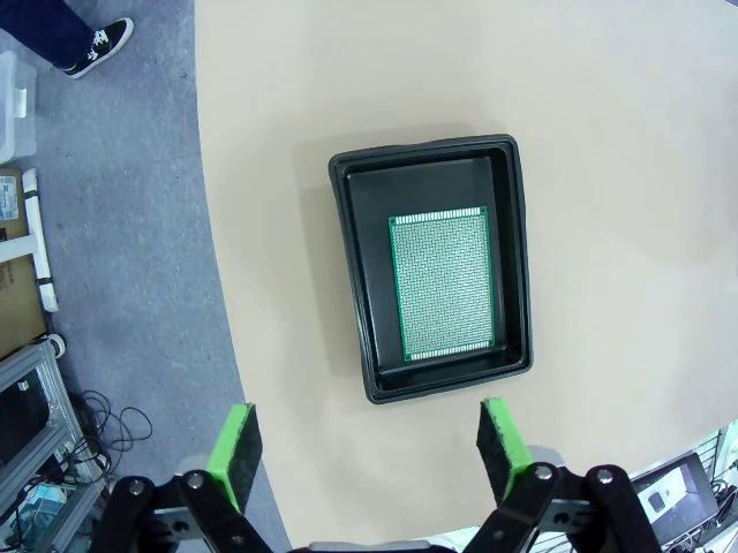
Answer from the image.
Query: Next: depth of pixel (167,283) minus depth of pixel (317,312).
1: 0.214 m
2: 0.423 m
3: 0.837 m
Result: 3
Query: Tell me the distance from the viewpoint to pixel (239,226).
1: 0.303 m
2: 0.470 m
Result: 1
Query: I'm wondering how far pixel (317,312) is from pixel (498,350).
1: 0.295 m
2: 0.156 m
Result: 2
Query: Depth estimate for pixel (388,307), please.
1: 0.171 m
2: 0.326 m
Result: 2
Query: Find the depth of pixel (682,207).
1: 0.336 m
2: 0.684 m
3: 0.081 m
4: 0.165 m
Result: 1
Query: Estimate depth: pixel (436,415).
1: 0.750 m
2: 0.169 m
3: 0.080 m
4: 0.356 m
Result: 4
